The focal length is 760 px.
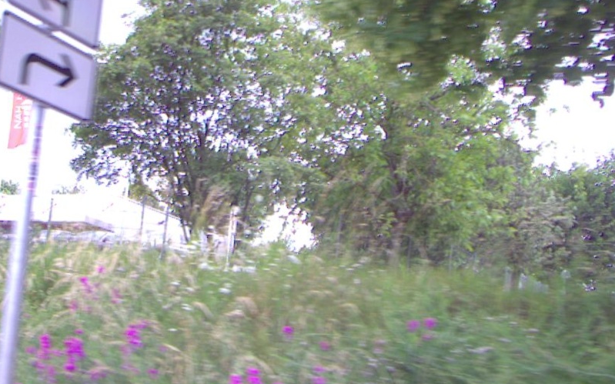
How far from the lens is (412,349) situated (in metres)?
4.92

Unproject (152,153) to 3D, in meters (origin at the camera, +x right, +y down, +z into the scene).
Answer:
(-2.98, -0.71, 14.47)

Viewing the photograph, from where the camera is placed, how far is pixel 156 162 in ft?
52.0

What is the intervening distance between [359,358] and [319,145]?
9877mm

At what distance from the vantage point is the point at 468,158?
18000 millimetres

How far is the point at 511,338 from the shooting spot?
16.3 feet

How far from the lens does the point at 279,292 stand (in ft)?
23.1

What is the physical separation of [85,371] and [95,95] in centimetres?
155

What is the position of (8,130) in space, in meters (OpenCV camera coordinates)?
(-11.41, -2.34, 28.24)

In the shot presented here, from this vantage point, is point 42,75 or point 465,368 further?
point 465,368

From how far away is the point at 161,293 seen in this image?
272 inches

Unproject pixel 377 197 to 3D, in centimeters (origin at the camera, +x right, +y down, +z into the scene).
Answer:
(167, 17, 1950)

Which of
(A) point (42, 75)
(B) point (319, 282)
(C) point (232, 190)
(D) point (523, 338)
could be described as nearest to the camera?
(A) point (42, 75)

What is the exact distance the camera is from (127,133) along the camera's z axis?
49.5ft

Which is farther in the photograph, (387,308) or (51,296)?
(51,296)

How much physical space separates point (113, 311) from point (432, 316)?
8.38 feet

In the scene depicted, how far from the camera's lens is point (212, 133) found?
49.3 feet

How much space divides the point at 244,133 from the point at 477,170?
26.7 ft

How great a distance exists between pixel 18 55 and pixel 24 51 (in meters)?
0.05

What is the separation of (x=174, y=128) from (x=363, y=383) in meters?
9.63

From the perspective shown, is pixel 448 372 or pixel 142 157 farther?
pixel 142 157

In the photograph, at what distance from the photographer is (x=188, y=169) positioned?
1525cm

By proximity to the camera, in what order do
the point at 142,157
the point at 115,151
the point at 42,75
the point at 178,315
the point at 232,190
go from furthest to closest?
the point at 115,151 > the point at 142,157 > the point at 232,190 > the point at 178,315 > the point at 42,75
